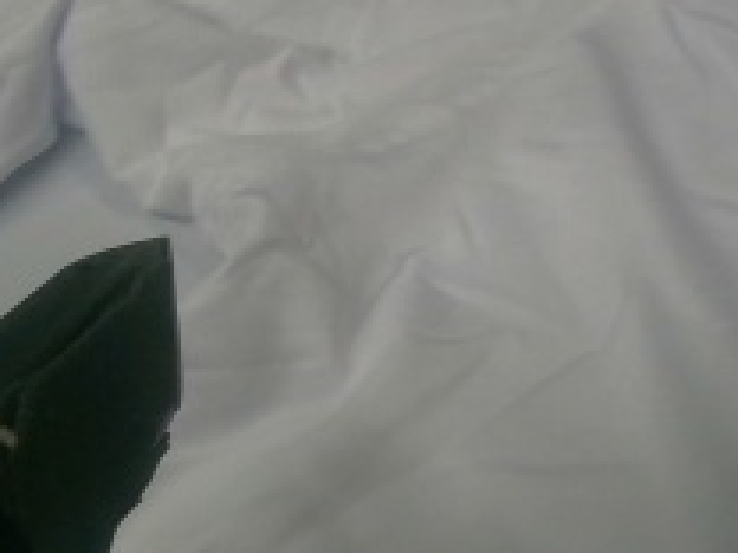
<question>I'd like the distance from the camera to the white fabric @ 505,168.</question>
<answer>209 mm</answer>
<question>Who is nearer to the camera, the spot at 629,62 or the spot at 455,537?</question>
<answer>The spot at 455,537</answer>
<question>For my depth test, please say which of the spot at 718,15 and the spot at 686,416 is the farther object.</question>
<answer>The spot at 718,15</answer>
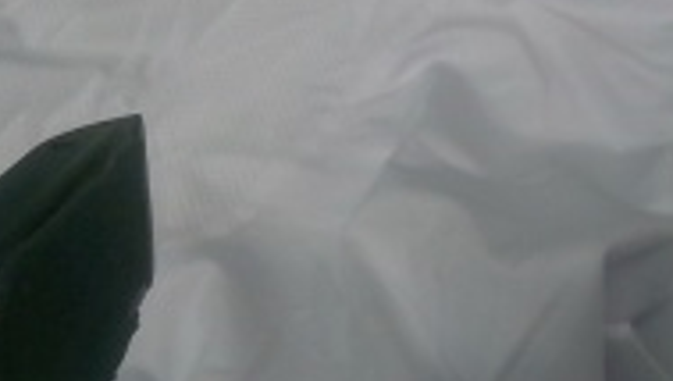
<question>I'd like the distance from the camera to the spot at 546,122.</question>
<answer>212 mm</answer>
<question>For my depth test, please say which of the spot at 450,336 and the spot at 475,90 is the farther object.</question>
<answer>The spot at 475,90</answer>
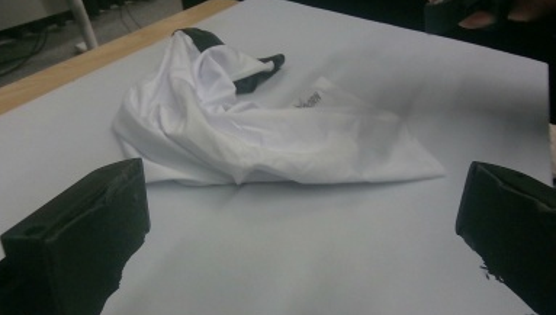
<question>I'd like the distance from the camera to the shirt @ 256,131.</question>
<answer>271 mm</answer>
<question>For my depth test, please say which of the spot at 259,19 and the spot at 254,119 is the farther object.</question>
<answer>The spot at 259,19</answer>
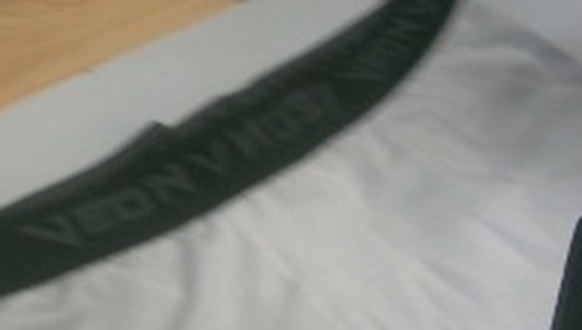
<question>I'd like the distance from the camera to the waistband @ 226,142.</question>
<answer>284 mm</answer>
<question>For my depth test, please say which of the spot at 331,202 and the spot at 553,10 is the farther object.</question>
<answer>The spot at 553,10</answer>
